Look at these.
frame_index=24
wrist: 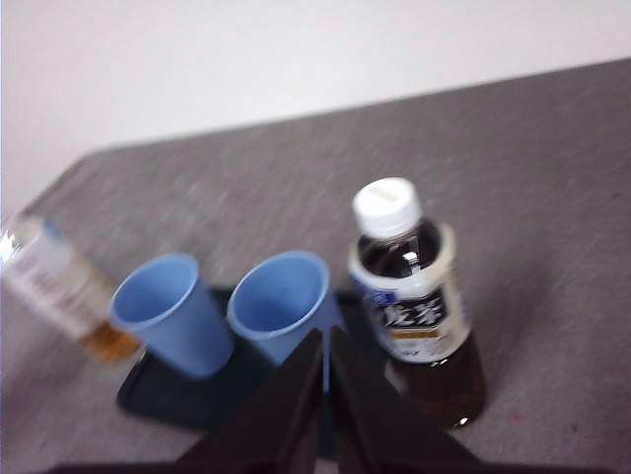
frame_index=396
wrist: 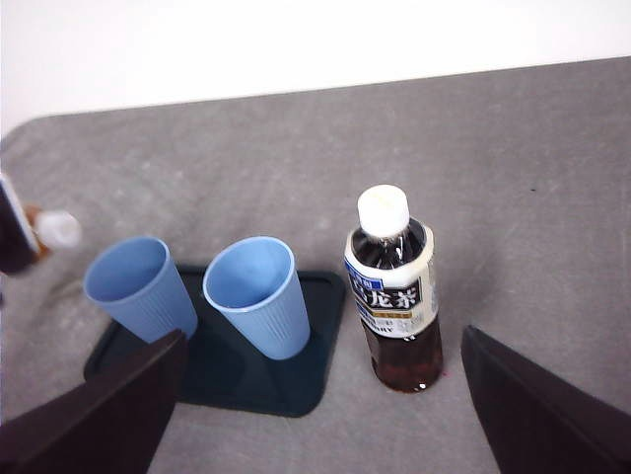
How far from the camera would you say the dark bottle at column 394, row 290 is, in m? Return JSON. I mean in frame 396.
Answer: {"estimate_m": 0.286}
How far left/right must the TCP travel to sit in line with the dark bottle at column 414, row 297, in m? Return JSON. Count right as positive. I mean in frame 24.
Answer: {"right_m": 0.047}
